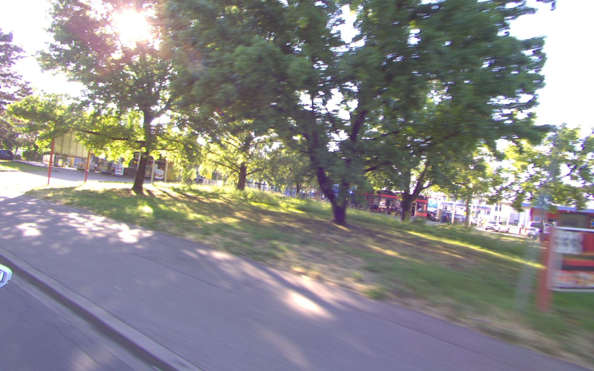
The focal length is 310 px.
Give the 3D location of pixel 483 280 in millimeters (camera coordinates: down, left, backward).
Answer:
(1655, -3651, -6039)

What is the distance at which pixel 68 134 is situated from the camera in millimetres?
17008

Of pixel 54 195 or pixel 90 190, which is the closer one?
pixel 54 195

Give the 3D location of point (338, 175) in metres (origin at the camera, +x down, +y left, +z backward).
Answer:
(-0.55, -1.22, -9.21)

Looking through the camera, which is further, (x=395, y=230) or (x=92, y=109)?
(x=92, y=109)

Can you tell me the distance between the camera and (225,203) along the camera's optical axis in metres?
16.1

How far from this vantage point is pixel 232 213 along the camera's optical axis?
12.5 m

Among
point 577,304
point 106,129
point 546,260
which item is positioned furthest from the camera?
point 106,129

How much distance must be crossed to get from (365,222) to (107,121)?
534 inches

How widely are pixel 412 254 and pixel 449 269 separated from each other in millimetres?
1295

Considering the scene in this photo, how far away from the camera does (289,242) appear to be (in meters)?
7.37

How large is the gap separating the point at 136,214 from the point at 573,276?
9899mm

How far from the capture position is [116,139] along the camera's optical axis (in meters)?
16.7

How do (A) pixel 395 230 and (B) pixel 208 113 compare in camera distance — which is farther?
(A) pixel 395 230

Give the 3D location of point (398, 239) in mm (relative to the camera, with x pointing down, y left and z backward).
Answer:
(1524, -3493, -10630)

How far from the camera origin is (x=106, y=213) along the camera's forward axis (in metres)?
8.77

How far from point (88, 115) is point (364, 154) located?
1283 centimetres

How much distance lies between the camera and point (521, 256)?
11.8 metres

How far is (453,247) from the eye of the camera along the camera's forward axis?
10.3 m

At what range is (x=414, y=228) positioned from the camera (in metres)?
14.2

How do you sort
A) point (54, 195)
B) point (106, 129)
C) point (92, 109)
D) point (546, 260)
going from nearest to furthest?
point (546, 260)
point (54, 195)
point (92, 109)
point (106, 129)

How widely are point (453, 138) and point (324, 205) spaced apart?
11.4 meters

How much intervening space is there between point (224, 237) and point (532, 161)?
82.2 ft
